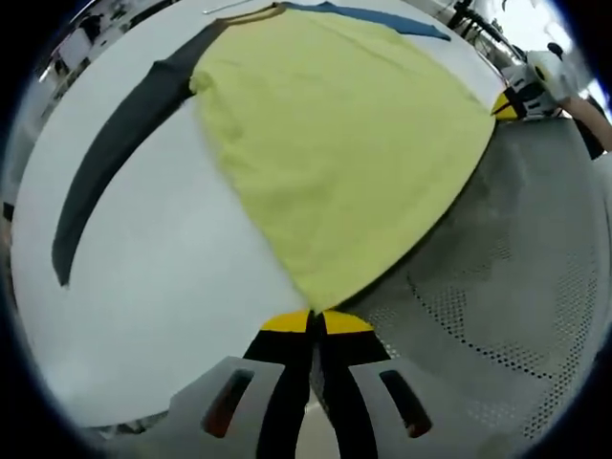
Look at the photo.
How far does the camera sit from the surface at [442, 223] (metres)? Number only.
0.159
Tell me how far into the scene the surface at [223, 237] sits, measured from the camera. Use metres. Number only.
0.128
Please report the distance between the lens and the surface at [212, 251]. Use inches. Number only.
4.9
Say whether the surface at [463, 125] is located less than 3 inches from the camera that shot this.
No.
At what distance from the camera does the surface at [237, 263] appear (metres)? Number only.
0.125
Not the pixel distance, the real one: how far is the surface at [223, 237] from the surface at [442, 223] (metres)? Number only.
0.181
